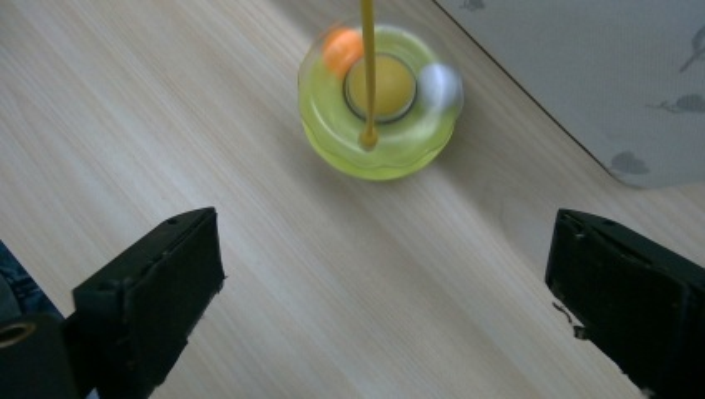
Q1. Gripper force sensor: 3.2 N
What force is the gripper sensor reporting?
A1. The gripper force sensor reports 3.2 N.

Q2. Distance of the point at (x=599, y=75) from the lens?
A2. 177 mm.

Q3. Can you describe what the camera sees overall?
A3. A round, see-through green object with a yellow centre and orange and white spots sits on a pale wood-grain surface, with a thin yellow rod in front of it. Two black gripper jaws reach in from the lower left and lower right. A light grey sheet or panel with a darker leaf-like pattern fills the upper right corner.

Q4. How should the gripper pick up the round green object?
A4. Centre the open jaws around its curved sides and close them gently, keeping clear of the thin rod above it.

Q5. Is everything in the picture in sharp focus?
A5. No, the image is somewhat soft, and the orange and white spots in particular look blurred.

